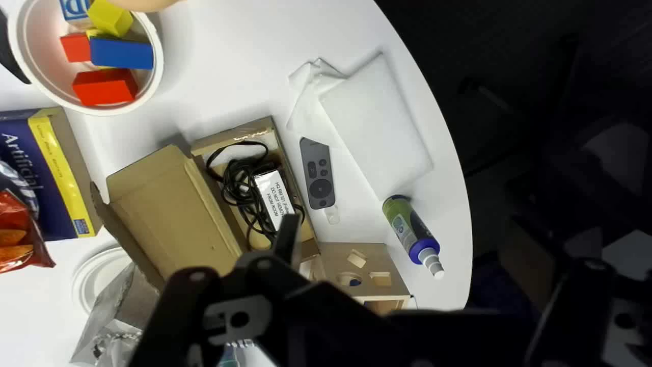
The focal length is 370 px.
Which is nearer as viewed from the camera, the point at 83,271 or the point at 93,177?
the point at 93,177

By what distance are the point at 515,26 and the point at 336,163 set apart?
1.10m

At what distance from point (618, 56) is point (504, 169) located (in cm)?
57.0

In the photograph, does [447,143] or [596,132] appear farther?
[596,132]

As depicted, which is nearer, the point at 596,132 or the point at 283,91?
the point at 283,91

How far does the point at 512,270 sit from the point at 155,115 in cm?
51.8

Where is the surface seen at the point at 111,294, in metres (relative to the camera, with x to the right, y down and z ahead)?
(-0.357, 0.180, 0.617)

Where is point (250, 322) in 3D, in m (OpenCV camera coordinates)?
(-0.024, 0.042, 0.115)

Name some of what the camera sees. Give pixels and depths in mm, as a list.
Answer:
- cardboard box (173, 206): 535 mm
- remote (318, 175): 630 mm
- white sheet (324, 120): 583 mm

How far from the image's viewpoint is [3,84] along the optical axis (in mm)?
476

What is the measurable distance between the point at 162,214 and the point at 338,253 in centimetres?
31.7

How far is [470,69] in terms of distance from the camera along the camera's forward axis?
1.39 metres

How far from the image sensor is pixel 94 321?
1.927ft

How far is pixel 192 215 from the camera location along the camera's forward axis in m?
0.56

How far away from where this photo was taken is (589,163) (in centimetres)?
102.9

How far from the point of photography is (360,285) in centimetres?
64.1

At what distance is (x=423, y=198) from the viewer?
70.9 cm

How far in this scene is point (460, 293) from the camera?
0.87m
